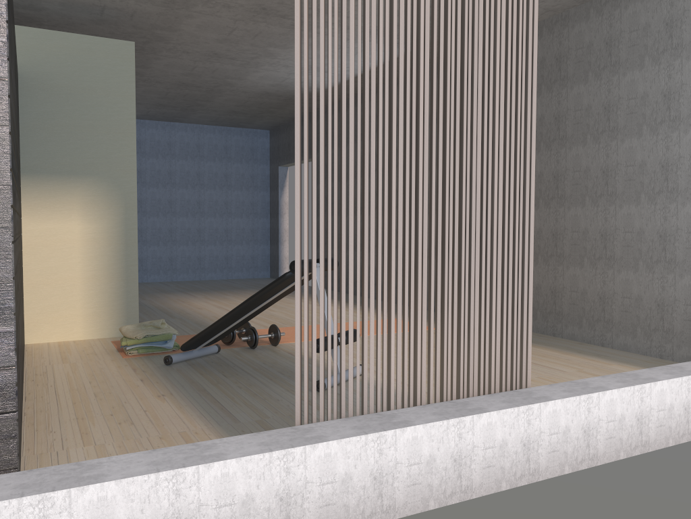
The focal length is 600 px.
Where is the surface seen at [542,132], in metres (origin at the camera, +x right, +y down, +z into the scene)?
(1.74, -1.12, 5.28)

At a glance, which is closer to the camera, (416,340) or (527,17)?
(416,340)

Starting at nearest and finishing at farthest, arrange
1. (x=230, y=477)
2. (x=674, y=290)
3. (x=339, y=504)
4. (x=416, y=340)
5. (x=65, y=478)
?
1. (x=65, y=478)
2. (x=230, y=477)
3. (x=339, y=504)
4. (x=416, y=340)
5. (x=674, y=290)

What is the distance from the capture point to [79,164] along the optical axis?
494 cm

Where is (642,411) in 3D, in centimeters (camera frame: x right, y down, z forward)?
(130, 67, 262)

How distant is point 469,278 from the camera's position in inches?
95.6

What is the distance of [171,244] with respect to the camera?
10478mm

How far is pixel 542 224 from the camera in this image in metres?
5.31

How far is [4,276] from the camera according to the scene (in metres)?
2.08

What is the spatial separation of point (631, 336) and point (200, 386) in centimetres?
320

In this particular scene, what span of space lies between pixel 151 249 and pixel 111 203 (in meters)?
5.44

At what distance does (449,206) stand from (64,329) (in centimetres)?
385

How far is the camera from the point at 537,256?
537 cm

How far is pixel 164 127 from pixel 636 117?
799 cm

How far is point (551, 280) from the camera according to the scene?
5230 mm

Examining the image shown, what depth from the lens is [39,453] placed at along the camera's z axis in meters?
2.49

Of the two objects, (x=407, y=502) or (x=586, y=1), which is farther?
(x=586, y=1)

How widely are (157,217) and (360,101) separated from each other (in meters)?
8.85

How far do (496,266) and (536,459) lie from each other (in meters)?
0.77

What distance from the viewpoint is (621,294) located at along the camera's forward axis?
15.1ft

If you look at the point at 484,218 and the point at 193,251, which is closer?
the point at 484,218

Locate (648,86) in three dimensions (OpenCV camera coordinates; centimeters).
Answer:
(222, -127, 438)

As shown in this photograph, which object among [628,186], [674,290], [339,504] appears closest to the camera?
[339,504]
